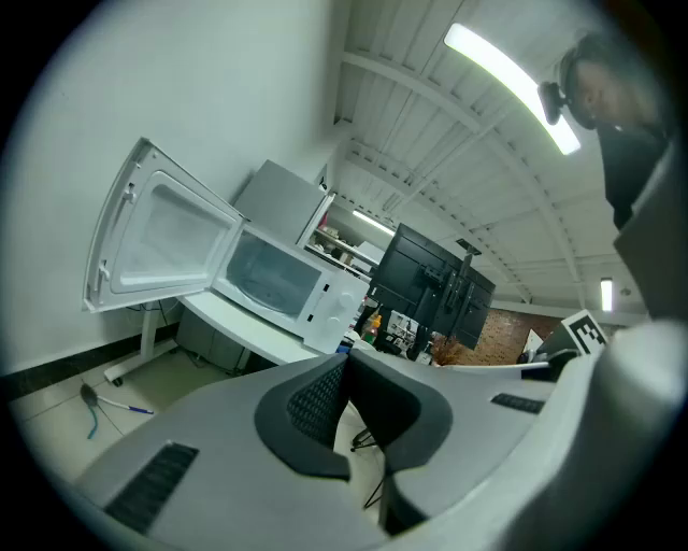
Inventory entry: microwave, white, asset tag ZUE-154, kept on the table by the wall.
Based on this photo, what's the distance between the spot at pixel <266, 159> and the microwave @ <277, 283> in millimetres?
=> roughly 1023 mm
Give me the range from the camera to the microwave @ <277, 283>. In millimetres, please.
=> roughly 674 mm
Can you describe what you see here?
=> A gripper points toward a white microwave with its door open on a white table, with black monitors, shelves and a brick wall in the background and a person at the upper right.
Need to know the nearer one: the spot at pixel <266, 159> or the spot at pixel <245, 238>.
=> the spot at pixel <245, 238>
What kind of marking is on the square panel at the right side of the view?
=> A blocky black-and-white marker pattern
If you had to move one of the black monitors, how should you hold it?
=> By the frame, without pressing the screen
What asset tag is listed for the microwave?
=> The microwave's asset tag is ZUE-154.
